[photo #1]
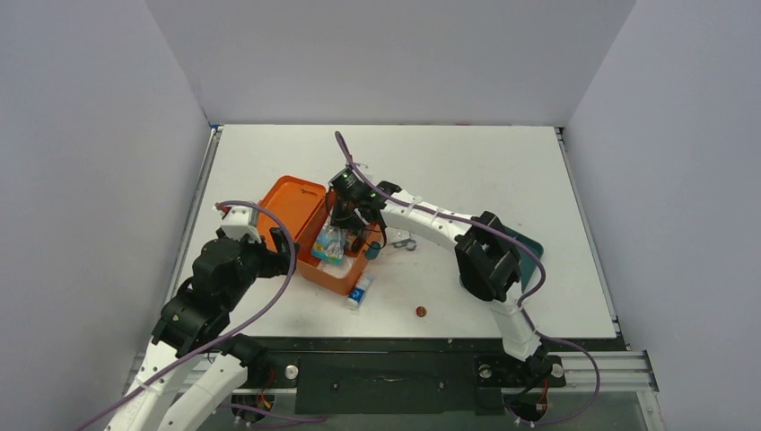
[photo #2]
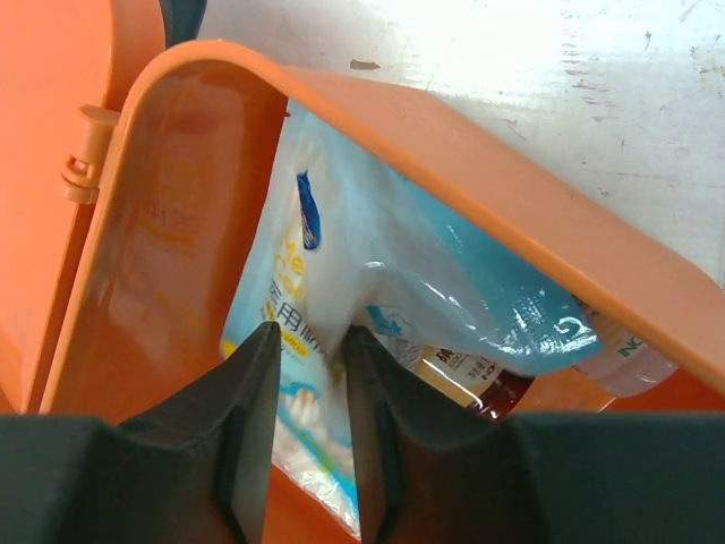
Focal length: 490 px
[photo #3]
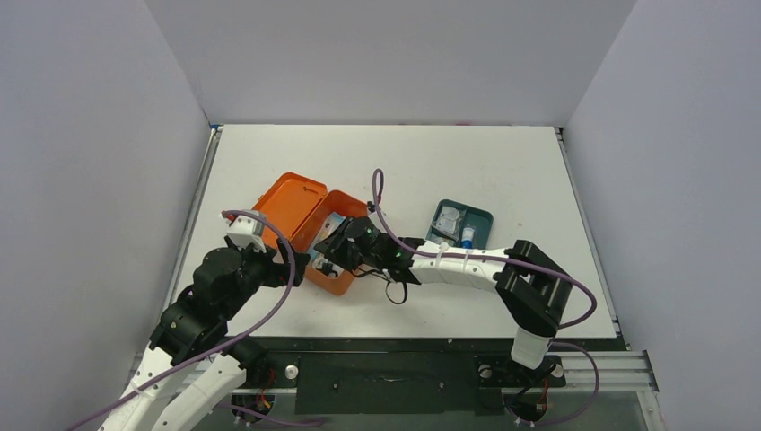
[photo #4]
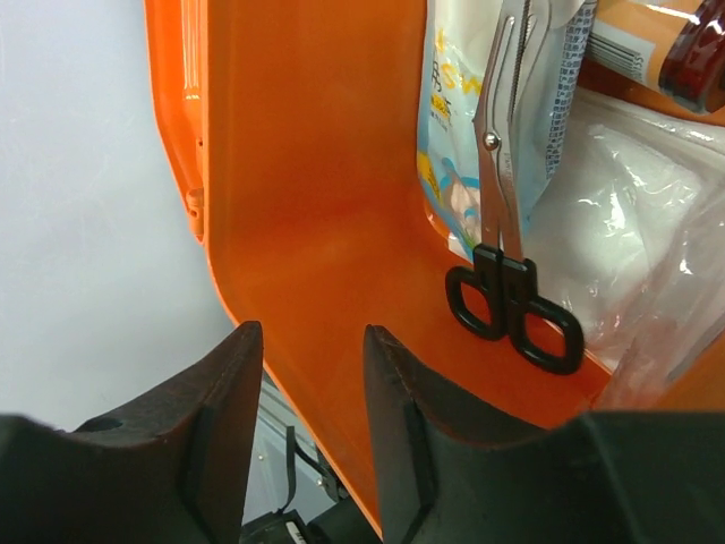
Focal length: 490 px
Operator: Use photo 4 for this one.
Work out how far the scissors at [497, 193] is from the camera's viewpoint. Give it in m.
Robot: 0.170 m.
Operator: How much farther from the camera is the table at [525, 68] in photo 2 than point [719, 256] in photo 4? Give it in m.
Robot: 0.030 m.
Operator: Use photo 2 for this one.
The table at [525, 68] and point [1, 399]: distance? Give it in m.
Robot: 0.251 m.
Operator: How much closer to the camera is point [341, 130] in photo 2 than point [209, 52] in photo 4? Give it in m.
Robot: 0.076 m.
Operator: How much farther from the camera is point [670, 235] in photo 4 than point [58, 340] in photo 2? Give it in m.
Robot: 0.034 m.
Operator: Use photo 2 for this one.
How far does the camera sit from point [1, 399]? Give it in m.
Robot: 0.201 m.
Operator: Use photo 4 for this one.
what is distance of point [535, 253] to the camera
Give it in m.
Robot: 0.212 m.
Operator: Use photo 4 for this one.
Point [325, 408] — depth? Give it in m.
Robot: 0.180 m.
